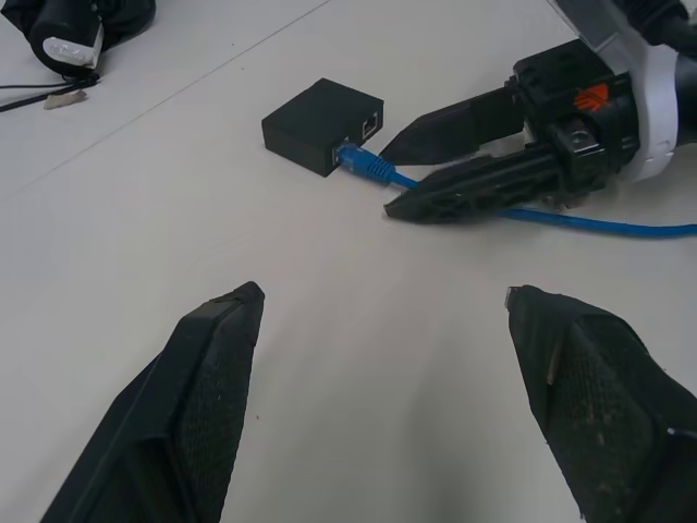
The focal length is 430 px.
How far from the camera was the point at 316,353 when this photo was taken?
0.17 m

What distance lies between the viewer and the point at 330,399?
0.507 feet

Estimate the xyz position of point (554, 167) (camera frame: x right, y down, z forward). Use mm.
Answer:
(85, -40, 176)

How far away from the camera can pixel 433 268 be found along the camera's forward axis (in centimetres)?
19.0

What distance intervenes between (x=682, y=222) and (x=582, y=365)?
184 millimetres

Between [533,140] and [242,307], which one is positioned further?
[533,140]

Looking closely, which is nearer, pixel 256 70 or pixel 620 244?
pixel 620 244

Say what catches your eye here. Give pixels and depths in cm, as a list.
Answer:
- box (317, 120): 23.5 cm

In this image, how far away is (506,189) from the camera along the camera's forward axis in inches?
7.14

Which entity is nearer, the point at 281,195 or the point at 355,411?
the point at 355,411

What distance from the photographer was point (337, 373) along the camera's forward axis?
0.16m

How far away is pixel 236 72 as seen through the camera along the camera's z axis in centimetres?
30.5

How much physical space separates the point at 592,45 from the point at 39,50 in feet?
1.09

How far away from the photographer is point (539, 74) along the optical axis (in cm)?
18.8

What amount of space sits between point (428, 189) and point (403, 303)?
53 millimetres

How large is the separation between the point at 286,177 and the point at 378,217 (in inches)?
2.28

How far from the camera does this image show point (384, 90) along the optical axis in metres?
0.28

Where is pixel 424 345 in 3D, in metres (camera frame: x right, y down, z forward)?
(0.029, 0.032, 0.167)
